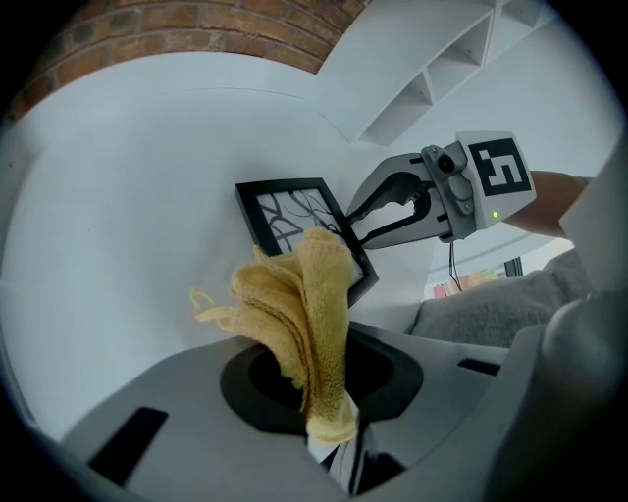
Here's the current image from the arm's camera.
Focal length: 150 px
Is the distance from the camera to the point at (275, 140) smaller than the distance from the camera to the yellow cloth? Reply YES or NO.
NO.

